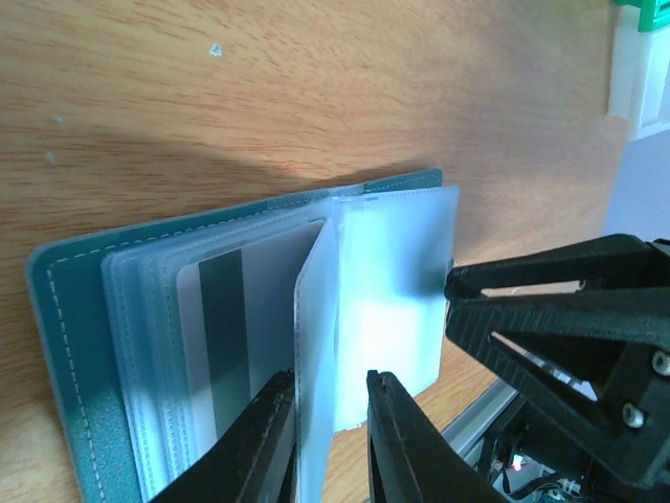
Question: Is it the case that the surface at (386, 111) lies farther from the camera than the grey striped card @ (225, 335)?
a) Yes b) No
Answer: a) Yes

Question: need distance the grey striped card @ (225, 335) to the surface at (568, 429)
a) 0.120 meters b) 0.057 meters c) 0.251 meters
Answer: a) 0.120 meters

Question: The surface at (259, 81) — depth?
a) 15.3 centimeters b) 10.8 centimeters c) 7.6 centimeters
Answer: b) 10.8 centimeters

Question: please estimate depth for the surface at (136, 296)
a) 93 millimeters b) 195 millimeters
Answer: a) 93 millimeters

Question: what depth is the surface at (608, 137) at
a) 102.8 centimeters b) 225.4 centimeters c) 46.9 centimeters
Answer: c) 46.9 centimeters

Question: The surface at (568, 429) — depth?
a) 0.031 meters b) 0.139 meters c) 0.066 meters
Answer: b) 0.139 meters

